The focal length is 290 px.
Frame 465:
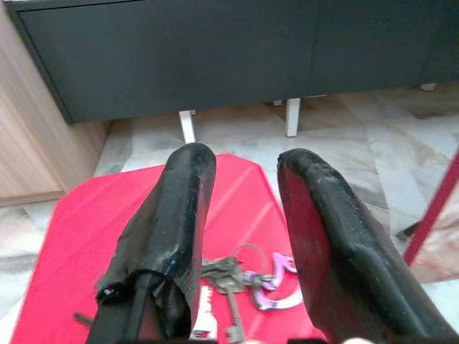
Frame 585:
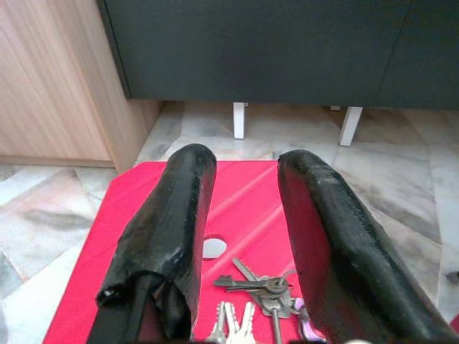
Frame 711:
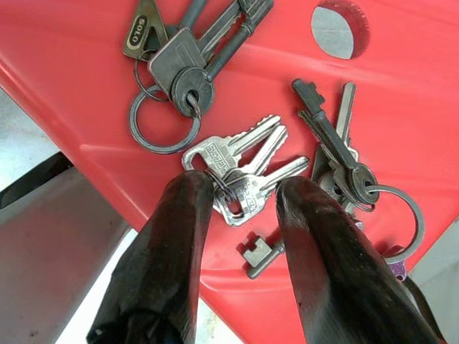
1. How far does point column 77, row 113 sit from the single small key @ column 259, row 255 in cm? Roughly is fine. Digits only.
9
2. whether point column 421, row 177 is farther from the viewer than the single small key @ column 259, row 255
yes
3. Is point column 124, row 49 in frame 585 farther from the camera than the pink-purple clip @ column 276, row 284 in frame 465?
yes
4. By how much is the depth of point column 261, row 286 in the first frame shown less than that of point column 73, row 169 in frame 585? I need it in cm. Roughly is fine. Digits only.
77
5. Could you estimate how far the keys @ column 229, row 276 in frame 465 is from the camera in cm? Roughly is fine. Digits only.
24
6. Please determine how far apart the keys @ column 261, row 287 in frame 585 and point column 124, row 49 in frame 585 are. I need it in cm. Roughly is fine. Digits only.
80
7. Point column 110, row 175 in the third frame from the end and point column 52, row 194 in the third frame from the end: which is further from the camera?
point column 52, row 194 in the third frame from the end
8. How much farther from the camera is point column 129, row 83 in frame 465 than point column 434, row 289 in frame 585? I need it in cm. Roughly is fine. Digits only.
16
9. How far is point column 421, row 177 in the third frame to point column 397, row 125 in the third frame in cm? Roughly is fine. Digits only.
3
